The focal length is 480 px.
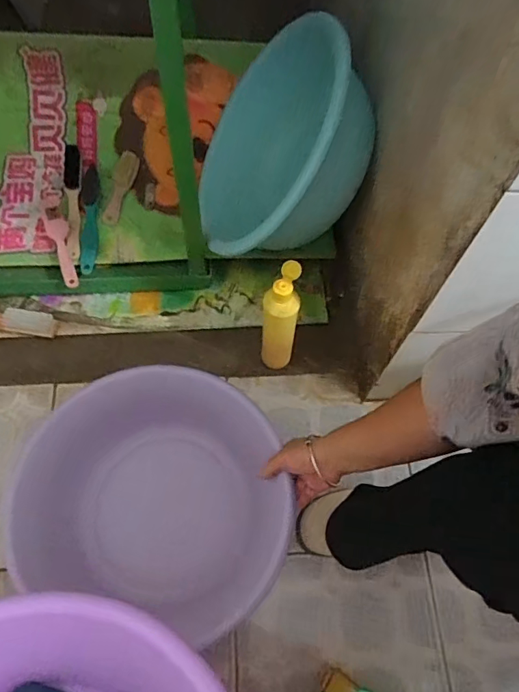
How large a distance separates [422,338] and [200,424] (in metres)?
0.34

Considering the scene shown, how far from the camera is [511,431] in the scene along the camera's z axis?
35.9 cm

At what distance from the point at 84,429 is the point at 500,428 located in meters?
0.54

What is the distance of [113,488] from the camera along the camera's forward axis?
2.316 feet

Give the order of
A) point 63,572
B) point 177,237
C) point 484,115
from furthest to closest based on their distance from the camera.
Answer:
point 177,237, point 63,572, point 484,115

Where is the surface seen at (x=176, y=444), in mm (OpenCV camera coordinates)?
(-128, 152, 738)

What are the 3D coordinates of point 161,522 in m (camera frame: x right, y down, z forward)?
(-0.149, 0.268, 0.726)

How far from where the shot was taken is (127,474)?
2.341 feet

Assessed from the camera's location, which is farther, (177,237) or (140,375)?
(177,237)

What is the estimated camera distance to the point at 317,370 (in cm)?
86.9

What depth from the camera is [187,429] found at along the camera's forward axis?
730 millimetres

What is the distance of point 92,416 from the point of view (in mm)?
682

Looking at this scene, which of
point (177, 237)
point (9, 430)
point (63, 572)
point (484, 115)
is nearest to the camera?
point (484, 115)

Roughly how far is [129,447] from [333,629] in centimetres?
39.6

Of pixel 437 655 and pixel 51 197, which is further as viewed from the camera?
pixel 51 197

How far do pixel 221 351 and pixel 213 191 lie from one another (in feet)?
1.28

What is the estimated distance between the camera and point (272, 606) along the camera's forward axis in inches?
27.36

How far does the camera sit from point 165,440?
0.73 metres

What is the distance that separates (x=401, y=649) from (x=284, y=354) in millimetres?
462

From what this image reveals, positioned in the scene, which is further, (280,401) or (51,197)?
(51,197)

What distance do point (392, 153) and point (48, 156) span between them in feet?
2.17

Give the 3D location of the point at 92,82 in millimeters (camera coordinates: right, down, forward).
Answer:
(-322, -508, 953)

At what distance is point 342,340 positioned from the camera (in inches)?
34.88
